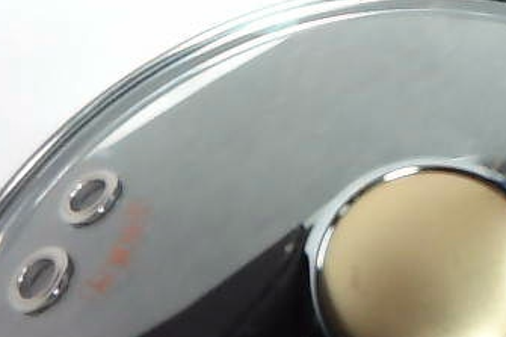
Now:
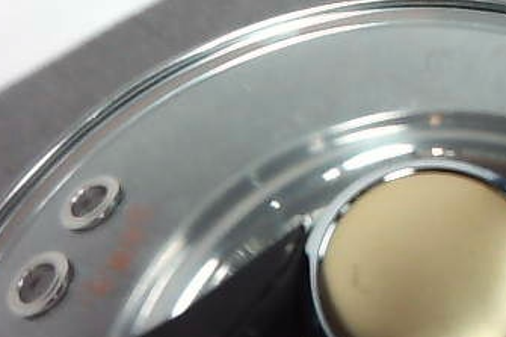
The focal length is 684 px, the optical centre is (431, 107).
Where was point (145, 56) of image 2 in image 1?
hidden
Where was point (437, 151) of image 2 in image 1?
hidden
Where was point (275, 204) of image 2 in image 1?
hidden
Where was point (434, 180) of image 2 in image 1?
moved
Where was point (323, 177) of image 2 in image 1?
hidden
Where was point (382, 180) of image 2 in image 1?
moved
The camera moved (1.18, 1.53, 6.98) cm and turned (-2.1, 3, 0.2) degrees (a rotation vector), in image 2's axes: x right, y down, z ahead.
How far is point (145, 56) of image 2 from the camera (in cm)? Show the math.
In image 1: hidden, so can't triangulate
Estimated depth ≈ 54.7 cm
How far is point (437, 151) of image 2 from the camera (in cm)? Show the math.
In image 1: hidden, so can't triangulate
Estimated depth ≈ 20.1 cm
